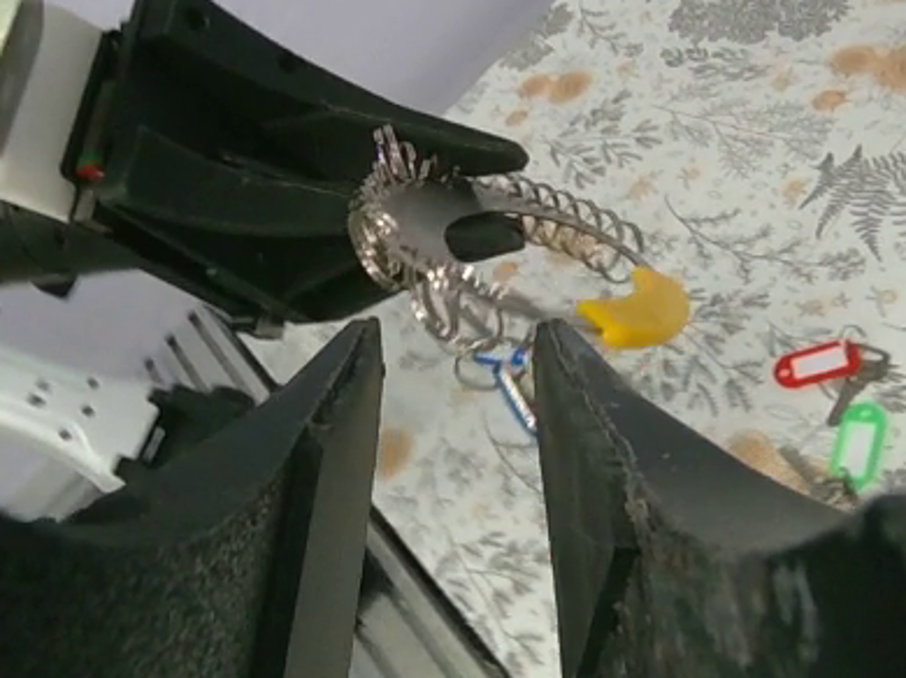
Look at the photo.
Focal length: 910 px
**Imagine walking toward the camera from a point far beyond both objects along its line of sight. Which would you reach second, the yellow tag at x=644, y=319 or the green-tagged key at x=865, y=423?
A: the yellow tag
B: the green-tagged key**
A

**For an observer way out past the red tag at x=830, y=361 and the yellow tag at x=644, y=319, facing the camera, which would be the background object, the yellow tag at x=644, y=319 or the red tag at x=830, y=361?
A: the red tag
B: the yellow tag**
B

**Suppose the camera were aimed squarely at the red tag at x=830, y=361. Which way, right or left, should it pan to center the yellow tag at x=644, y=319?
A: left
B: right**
A

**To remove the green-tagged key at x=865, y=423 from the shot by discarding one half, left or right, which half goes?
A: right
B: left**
A

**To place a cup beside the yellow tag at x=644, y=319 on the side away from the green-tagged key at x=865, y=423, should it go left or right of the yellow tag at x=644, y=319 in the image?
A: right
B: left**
B

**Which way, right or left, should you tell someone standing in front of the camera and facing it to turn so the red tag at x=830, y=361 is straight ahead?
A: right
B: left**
B

